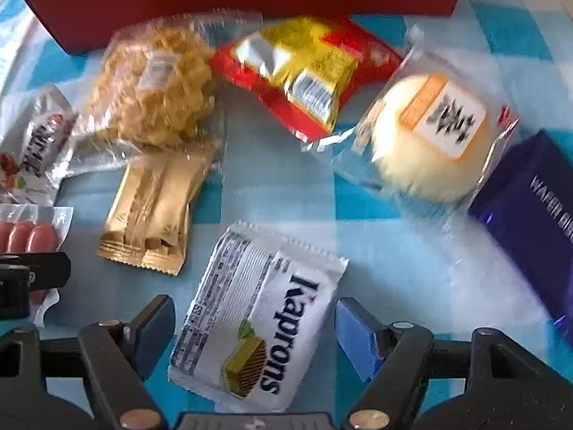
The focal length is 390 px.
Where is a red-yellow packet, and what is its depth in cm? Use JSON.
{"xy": [304, 66], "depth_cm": 17.7}
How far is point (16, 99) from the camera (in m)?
0.250
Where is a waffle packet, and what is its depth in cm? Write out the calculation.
Position in the image: (245, 344)
Opposite edges: (194, 297), (316, 345)
Span in pixels = sqrt((316 - 194)**2 + (345 - 297)**2) = 131 px
Real span ~ 5.1 cm
Depth = focal length * real span / span in pixels = 390 * 5.1 / 131 = 15.2 cm
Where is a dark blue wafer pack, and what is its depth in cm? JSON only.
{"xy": [536, 205], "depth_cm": 15.4}
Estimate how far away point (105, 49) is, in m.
0.248
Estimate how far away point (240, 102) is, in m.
0.209
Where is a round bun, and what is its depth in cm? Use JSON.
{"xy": [408, 163], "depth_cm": 14.7}
